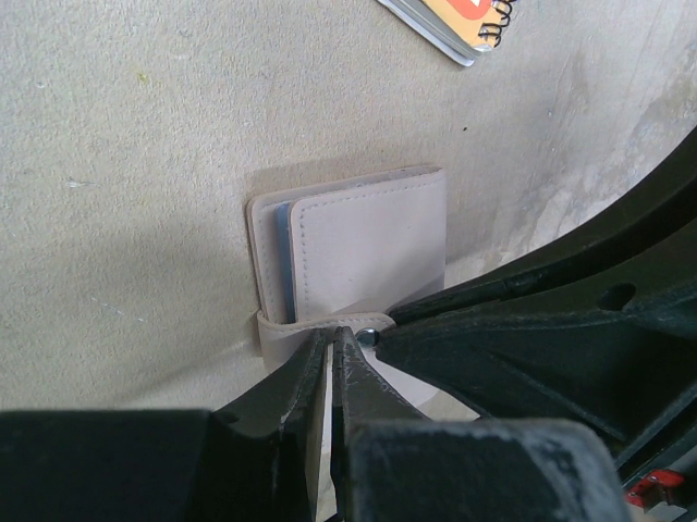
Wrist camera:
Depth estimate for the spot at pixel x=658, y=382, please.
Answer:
roughly 10.9 centimetres
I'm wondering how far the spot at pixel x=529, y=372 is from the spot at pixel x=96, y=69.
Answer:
roughly 14.9 centimetres
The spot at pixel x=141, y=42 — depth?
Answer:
roughly 11.1 centimetres
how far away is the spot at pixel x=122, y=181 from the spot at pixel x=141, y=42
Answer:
roughly 3.7 centimetres
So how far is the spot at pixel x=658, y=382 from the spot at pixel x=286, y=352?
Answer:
roughly 11.2 centimetres
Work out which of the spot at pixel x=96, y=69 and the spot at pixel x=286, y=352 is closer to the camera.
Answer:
the spot at pixel x=96, y=69
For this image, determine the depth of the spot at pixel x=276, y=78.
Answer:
roughly 13.3 centimetres
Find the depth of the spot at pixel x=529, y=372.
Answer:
roughly 13.1 centimetres
